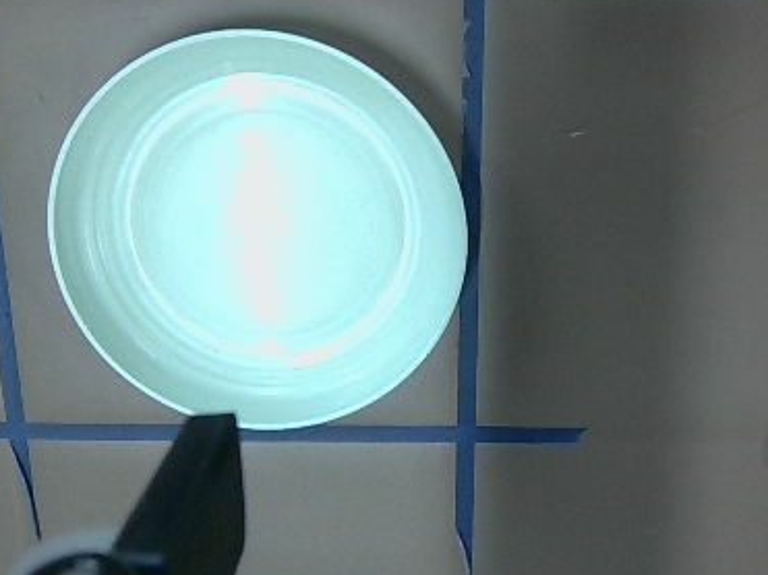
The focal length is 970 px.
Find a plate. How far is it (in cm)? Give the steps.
Pixel: (257, 216)
Opposite edges: (51, 179), (463, 275)
Span in the image = √((463 - 51)² + (275 - 179)²) = 423 px
Real span ≈ 19.8 cm
Depth = focal length × real span / span in the image = 970 × 19.8 / 423 = 45.4 cm
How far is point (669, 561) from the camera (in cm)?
53.6
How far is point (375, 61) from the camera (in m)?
0.458
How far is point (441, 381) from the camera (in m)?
0.505
